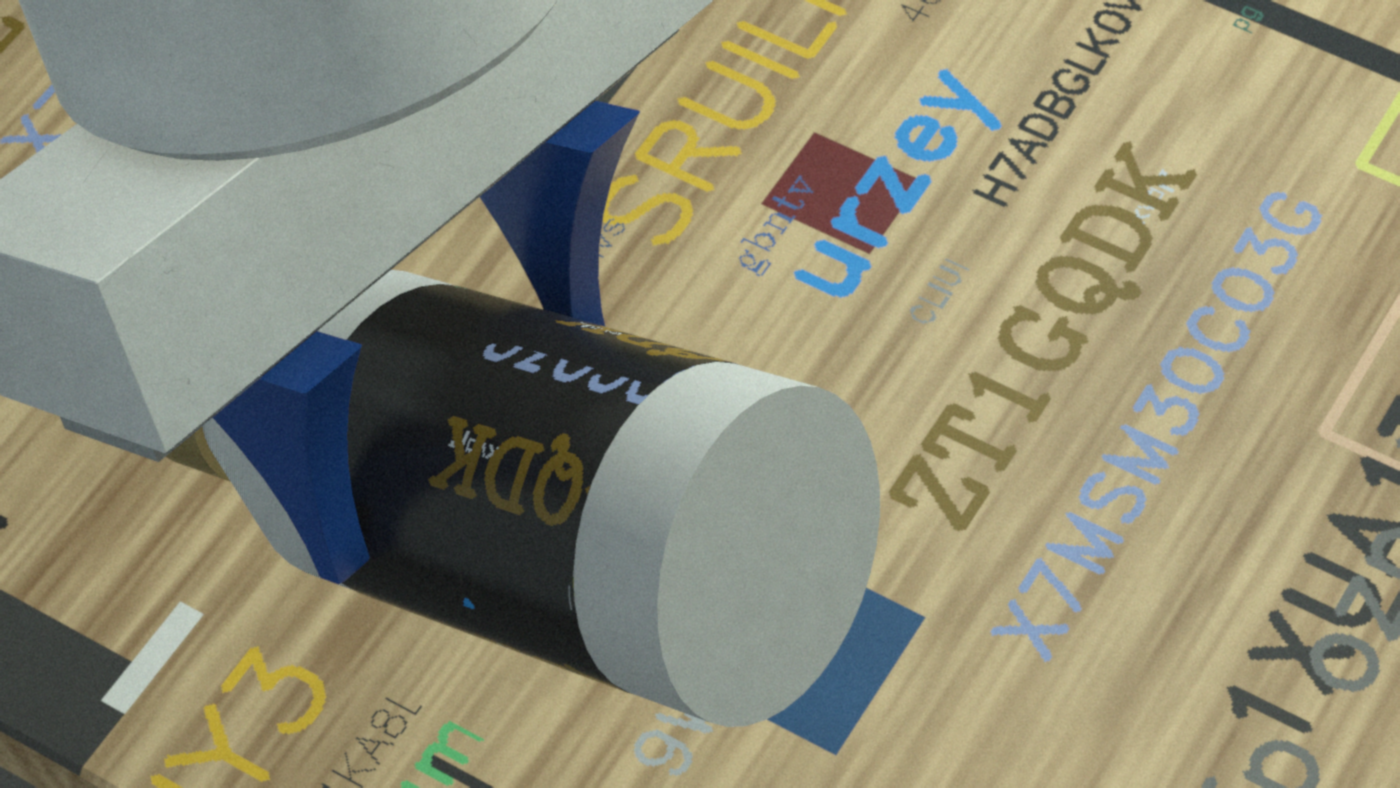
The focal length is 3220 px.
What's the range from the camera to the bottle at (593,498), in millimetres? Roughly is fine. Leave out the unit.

432

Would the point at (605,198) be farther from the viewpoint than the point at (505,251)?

No

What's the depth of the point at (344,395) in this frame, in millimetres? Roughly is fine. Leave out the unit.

436

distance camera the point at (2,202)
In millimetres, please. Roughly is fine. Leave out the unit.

414

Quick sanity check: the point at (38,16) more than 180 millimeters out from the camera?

Yes

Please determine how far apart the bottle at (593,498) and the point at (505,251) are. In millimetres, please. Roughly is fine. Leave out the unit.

512

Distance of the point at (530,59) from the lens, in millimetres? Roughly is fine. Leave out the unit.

444

